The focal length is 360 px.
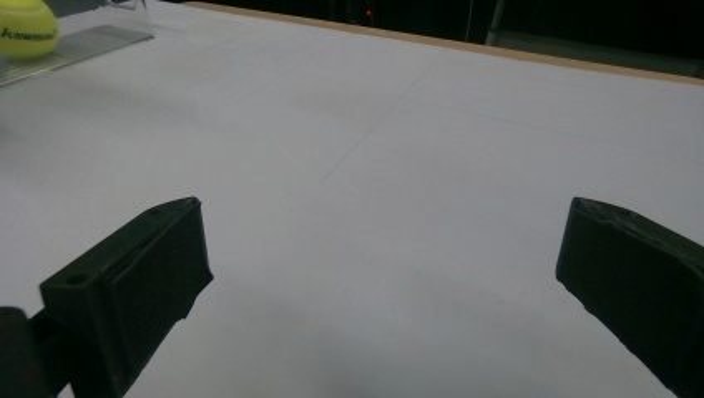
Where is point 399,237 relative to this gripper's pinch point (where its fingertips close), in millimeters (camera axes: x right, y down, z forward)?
(16, 11, 72)

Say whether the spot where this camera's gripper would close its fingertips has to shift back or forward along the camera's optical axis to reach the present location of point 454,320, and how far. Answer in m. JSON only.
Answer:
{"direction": "forward", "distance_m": 0.036}

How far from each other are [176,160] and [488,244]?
0.197 metres

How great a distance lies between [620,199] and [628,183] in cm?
2.2

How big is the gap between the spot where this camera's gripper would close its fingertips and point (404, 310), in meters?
0.057

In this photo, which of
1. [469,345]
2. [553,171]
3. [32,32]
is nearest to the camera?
[469,345]

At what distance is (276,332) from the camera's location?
144 millimetres

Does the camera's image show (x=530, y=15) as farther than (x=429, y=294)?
Yes

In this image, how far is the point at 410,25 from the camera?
5.364ft

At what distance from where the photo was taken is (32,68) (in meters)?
0.336

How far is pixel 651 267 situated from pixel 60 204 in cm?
25.8

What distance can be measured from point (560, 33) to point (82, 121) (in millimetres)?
1471

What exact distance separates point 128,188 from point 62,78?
209 mm

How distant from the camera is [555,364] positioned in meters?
0.135

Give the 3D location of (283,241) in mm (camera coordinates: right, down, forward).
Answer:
(-34, 21, 181)

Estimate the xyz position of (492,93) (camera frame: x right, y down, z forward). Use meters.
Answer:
(0.127, -0.095, 0.321)

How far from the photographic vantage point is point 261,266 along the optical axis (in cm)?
16.9

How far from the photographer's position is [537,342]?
0.465 feet

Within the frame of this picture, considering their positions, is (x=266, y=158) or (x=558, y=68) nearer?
(x=266, y=158)

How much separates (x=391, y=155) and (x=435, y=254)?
8.9 cm

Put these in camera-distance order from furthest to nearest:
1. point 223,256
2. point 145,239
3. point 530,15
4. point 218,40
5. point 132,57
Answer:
point 530,15 > point 218,40 > point 132,57 > point 223,256 > point 145,239

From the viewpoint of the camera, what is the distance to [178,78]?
1.103 ft

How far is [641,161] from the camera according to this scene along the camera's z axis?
242 millimetres

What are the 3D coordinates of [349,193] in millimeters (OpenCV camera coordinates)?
(-1, -4, 211)

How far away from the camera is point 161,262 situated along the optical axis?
71mm

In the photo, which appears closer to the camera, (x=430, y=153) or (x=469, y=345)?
(x=469, y=345)

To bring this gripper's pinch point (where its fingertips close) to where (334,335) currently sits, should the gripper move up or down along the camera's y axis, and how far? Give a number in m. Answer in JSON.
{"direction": "down", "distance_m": 0.046}
